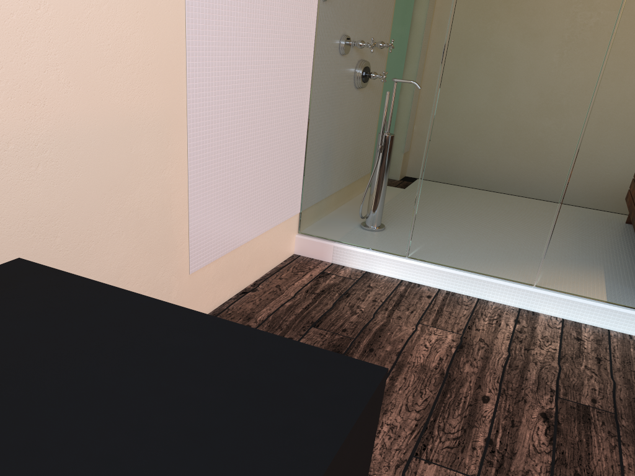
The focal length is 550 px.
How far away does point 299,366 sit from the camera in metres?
0.85

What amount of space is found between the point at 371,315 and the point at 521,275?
0.82 metres

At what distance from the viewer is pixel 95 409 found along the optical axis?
0.73 meters

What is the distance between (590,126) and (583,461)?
56.7 inches

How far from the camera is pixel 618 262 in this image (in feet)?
8.57

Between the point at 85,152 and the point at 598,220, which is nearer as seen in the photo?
the point at 85,152

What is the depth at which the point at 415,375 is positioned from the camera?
2236 mm

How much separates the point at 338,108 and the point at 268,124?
481 mm

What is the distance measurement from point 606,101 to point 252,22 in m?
1.56

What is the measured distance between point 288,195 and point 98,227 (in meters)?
1.38

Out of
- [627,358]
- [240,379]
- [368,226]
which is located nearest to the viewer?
[240,379]

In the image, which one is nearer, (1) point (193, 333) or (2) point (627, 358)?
(1) point (193, 333)

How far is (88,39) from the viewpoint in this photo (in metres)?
1.55

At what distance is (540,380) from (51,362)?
6.54ft

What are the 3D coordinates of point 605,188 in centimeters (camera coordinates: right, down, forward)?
(132, -33, 251)

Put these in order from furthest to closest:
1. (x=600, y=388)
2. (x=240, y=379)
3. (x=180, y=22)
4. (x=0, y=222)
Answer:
1. (x=600, y=388)
2. (x=180, y=22)
3. (x=0, y=222)
4. (x=240, y=379)

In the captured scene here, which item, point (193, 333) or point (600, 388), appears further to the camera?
point (600, 388)

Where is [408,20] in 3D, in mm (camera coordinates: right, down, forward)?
(432, -1142, 2614)

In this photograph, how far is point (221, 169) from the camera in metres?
2.33

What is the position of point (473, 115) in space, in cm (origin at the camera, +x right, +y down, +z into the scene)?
(75, -69, 263)

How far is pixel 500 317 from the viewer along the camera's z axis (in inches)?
109

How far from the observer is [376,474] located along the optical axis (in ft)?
5.69

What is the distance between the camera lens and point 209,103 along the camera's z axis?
2.13m
